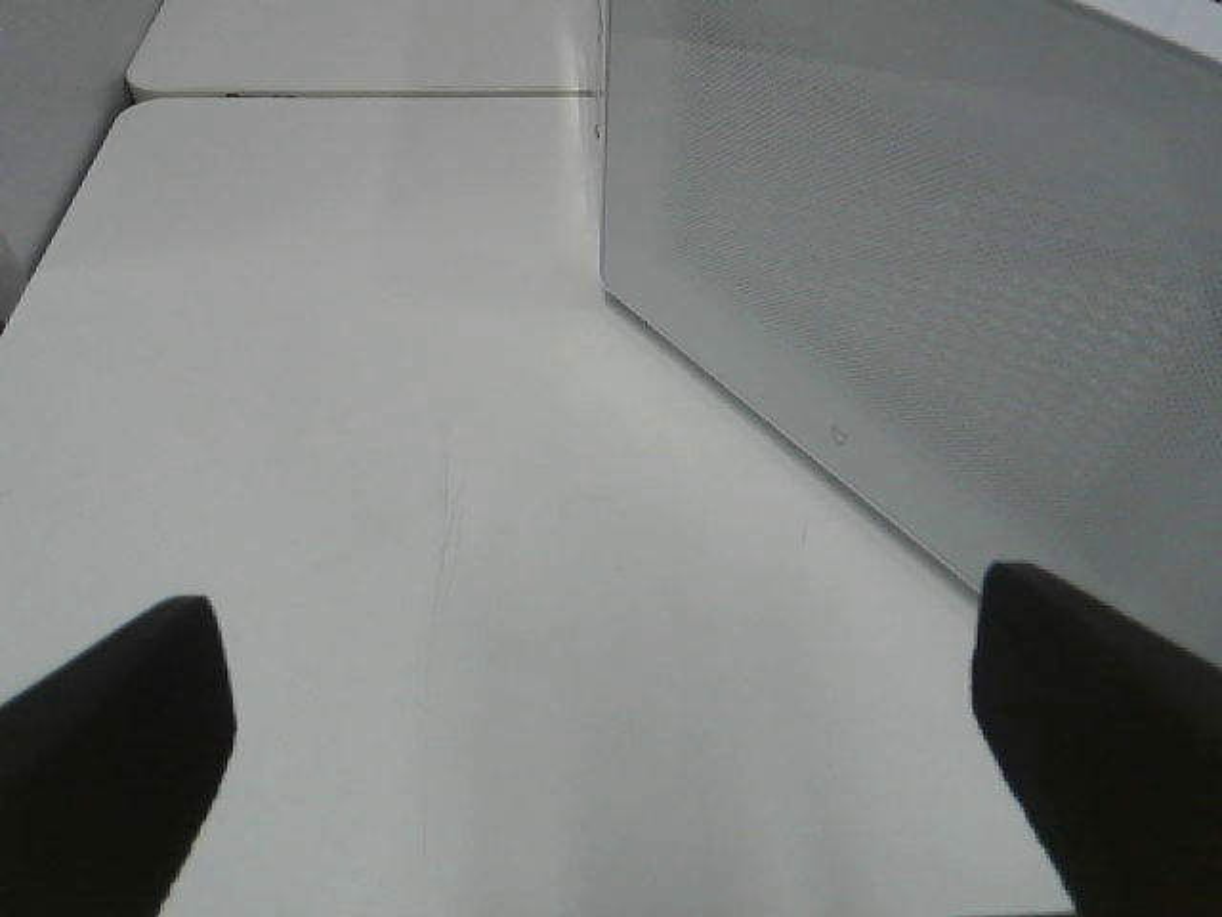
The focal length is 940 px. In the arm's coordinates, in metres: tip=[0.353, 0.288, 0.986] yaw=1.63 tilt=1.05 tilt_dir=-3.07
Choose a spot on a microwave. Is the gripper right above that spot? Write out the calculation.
Microwave: pixel (923, 224)
Going straight down, the gripper lands: below the picture
Gap right in the picture ≈ 0.120 m
Gap up in the picture ≈ 0.228 m
Picture right, in the arm's axes = (cos(yaw), sin(yaw)) = (cos(1.63), sin(1.63)) = (-0.059, 0.998)
Picture up, in the arm's axes = (-sin(yaw), cos(yaw)) = (-0.998, -0.059)
Move = gap right × picture right + gap up × picture up = 0.120 × (-0.059, 0.998) + 0.228 × (-0.998, -0.059) = (-0.235, 0.106) m
Goal = tip + move = (0.353, 0.288) + (-0.235, 0.106) = (0.118, 0.394) m
Distance to move = √((-0.235)² + 0.106²) = 0.258 m
Lined up (within 0.02 m)? 0.258 ≥ 0.02, so no
